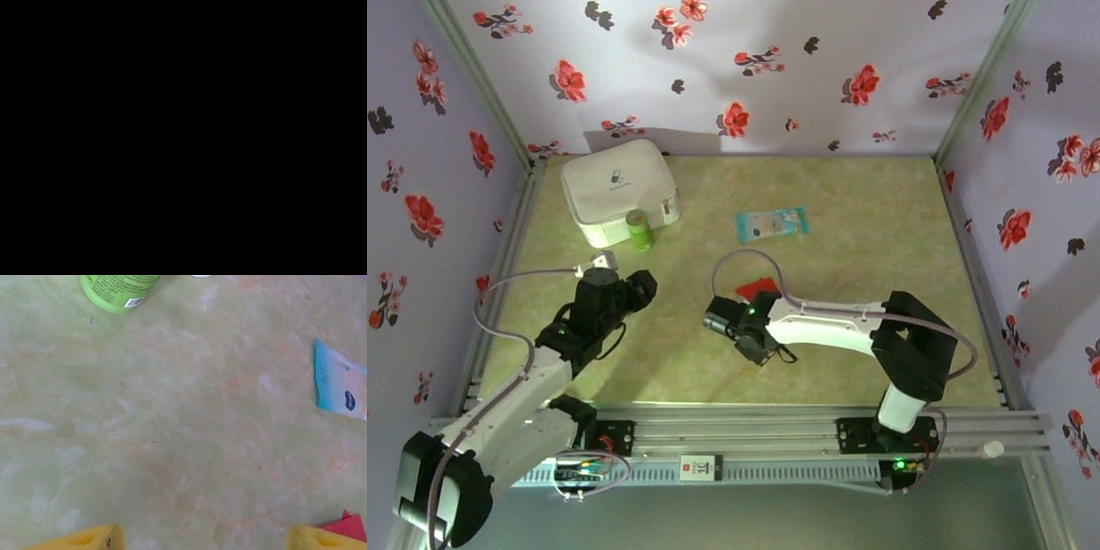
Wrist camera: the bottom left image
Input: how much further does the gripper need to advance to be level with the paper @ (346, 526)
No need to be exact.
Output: ~17 centimeters
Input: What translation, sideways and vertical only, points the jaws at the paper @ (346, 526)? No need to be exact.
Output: 14 centimeters to the right, 19 centimeters down
